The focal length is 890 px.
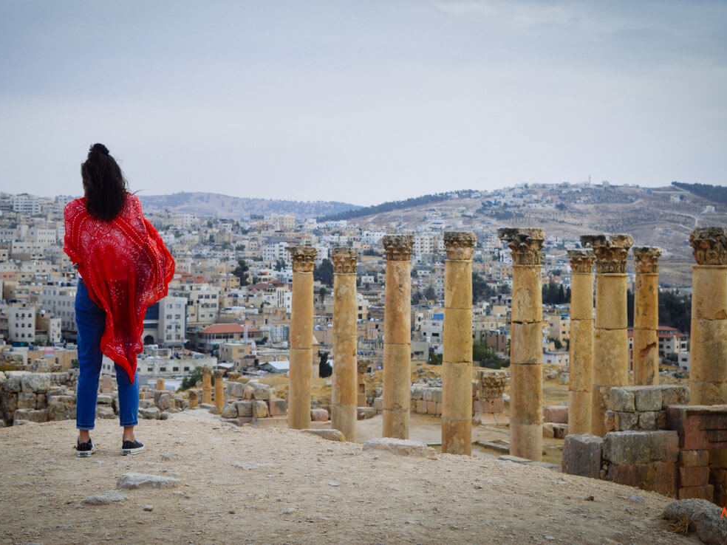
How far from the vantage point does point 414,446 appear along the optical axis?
10.6 metres

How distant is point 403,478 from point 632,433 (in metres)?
5.48

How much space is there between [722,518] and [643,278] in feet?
40.5

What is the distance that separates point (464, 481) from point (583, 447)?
4543 millimetres

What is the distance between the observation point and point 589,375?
20546mm

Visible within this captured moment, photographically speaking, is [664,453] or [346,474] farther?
[664,453]

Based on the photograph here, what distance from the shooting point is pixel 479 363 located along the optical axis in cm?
5266

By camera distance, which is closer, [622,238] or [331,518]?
[331,518]

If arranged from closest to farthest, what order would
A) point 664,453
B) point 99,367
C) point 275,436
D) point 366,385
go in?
point 99,367, point 275,436, point 664,453, point 366,385

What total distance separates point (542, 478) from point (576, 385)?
10345 millimetres

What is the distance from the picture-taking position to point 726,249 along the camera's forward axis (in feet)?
54.7

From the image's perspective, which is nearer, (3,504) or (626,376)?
(3,504)

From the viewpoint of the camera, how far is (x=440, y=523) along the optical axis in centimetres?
732

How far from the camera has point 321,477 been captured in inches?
346

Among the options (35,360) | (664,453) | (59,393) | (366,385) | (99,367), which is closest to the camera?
(99,367)

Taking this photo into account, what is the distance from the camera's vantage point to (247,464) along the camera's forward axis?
30.0 ft

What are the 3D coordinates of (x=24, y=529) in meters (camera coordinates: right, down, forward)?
(-2.54, 1.93, 6.58)

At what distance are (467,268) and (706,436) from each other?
5.54 m

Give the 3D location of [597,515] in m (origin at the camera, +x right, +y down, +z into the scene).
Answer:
(2.16, 2.25, 8.34)

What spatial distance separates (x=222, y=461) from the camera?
30.4 ft

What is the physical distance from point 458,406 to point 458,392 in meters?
0.27

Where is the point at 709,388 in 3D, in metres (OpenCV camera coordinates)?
(6.34, 2.13, 16.60)

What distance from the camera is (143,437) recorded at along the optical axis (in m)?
10.6
